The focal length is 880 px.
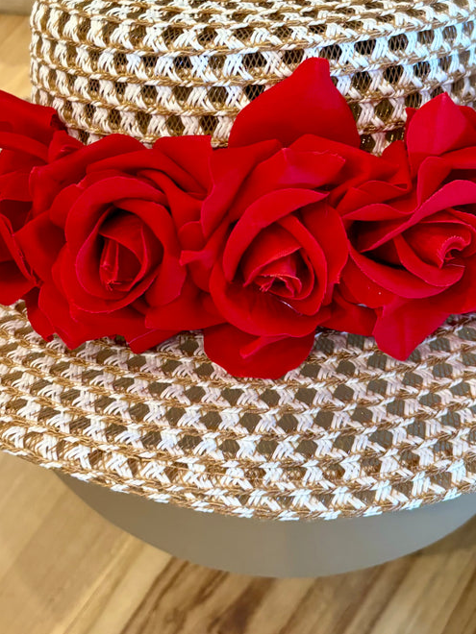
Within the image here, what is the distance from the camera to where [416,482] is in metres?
0.31

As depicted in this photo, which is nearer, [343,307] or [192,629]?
[343,307]

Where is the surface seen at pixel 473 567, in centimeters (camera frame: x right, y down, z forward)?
(12, 13, 47)

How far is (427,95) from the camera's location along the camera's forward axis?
33cm

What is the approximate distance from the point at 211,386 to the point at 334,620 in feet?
0.67

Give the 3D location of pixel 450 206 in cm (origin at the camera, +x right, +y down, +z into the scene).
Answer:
(7, -4, 29)

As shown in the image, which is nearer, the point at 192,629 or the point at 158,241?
the point at 158,241

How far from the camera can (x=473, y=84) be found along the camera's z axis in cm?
35

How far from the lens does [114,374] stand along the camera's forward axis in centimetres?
33

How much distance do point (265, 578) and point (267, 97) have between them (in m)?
0.29

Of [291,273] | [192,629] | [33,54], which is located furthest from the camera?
[192,629]

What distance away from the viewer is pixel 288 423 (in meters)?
0.32

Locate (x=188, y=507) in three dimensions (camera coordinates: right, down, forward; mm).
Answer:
(-17, 67, 326)

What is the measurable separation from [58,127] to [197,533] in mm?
178

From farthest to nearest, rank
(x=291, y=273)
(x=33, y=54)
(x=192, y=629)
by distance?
1. (x=192, y=629)
2. (x=33, y=54)
3. (x=291, y=273)

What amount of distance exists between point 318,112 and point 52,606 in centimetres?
31

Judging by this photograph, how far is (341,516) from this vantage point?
0.31m

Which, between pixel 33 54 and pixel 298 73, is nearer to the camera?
pixel 298 73

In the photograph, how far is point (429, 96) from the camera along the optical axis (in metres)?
0.33

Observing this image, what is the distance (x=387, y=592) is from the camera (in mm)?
474

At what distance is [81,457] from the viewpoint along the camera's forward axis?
311mm

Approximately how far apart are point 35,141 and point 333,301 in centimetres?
13

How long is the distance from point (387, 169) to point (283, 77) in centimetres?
5
